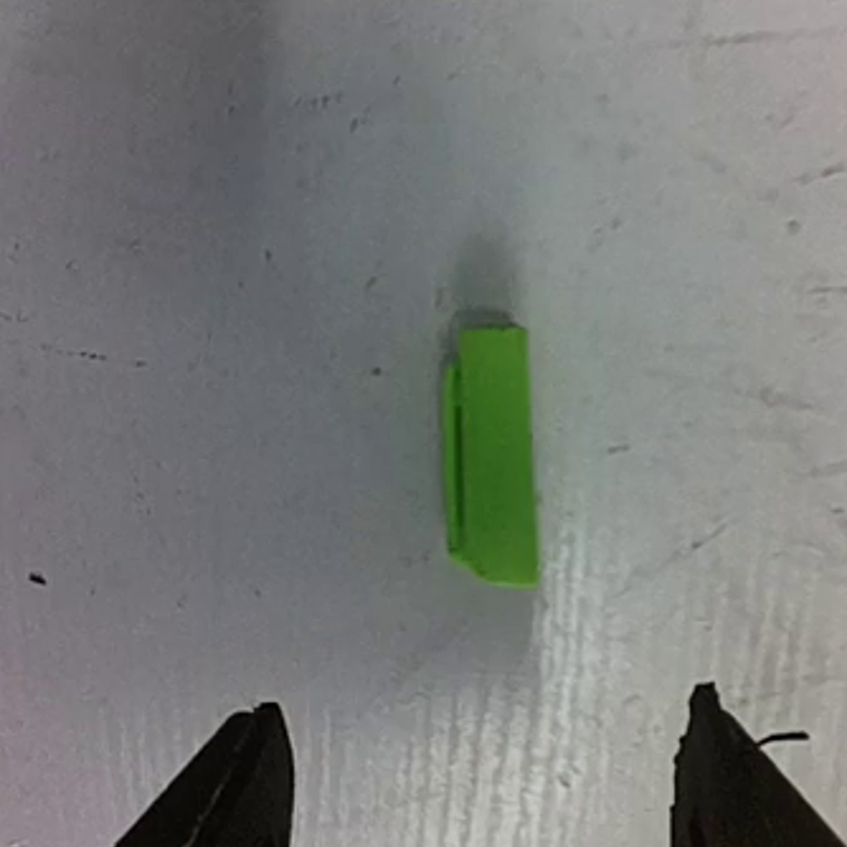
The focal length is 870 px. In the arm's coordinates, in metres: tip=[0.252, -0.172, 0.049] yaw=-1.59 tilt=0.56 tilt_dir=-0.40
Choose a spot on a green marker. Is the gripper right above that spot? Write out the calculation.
Green marker: pixel (493, 531)
Spot straight below the gripper: (429, 633)
Gap right in the picture ≈ 0.009 m
Gap up in the picture ≈ 0.020 m
Picture right, in the arm's axes = (cos(yaw), sin(yaw)) = (cos(-1.59), sin(-1.59)) = (-0.019, -1.000)
Picture up, in the arm's axes = (-sin(yaw), cos(yaw)) = (1.000, -0.019)
Move = gap right × picture right + gap up × picture up = 0.009 × (-0.019, -1.000) + 0.020 × (1.000, -0.019) = (0.020, -0.009) m
New position = tip + move = (0.252, -0.172) + (0.020, -0.009) = (0.272, -0.181) m
Length of the move = √(0.020² + (-0.009)²) = 0.022 m
Lined up (within 0.02 m)? 0.022 ≥ 0.02, so no
